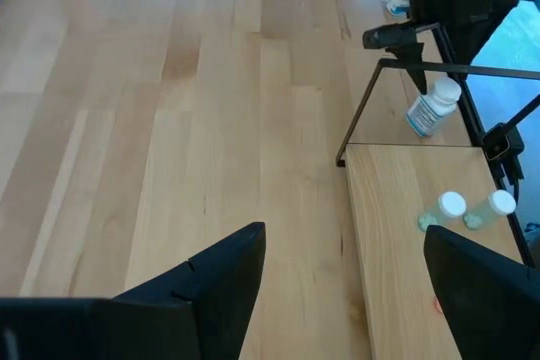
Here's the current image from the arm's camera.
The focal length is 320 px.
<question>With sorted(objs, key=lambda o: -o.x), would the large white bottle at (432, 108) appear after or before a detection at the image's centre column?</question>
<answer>before</answer>
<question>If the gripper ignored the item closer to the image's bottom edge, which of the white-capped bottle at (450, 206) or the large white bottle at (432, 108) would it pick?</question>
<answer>the large white bottle</answer>
